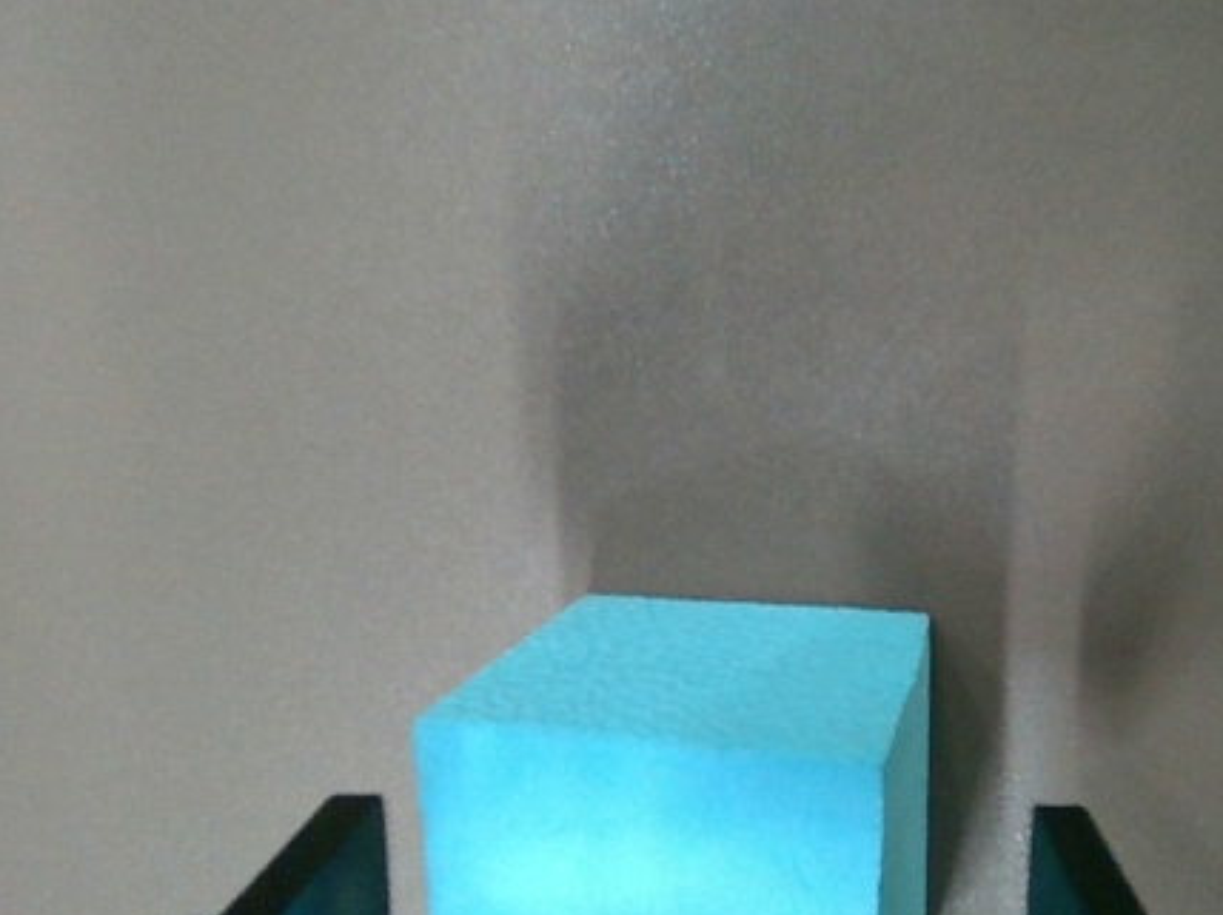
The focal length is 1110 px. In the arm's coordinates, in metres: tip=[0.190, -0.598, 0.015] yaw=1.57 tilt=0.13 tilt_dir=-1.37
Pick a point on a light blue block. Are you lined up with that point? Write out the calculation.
Light blue block: pixel (671, 890)
Where the gripper would land: (709, 860)
Error right in the picture ~ 0.002 m
Error up in the picture ~ 0.014 m (as if seen from straight overhead; perspective puts the point's pixel below the landing spot)
Picture right, in the arm's axes = (cos(yaw), sin(yaw)) = (cos(1.57), sin(1.57)) = (0.001, 1.000)
Picture up, in the arm's axes = (-sin(yaw), cos(yaw)) = (-1.000, 0.001)
Move = error right * picture right + error up * picture up = 0.002 * (0.001, 1.000) + 0.014 * (-1.000, 0.001) = (-0.014, 0.002) m
New position = tip + move = (0.190, -0.598) + (-0.014, 0.002) = (0.176, -0.596) m
Length of the move = sqrt((-0.014)**2 + 0.002**2) = 0.014 m
Lined up (within 0.02 m)? 0.014 < 0.02, so yes
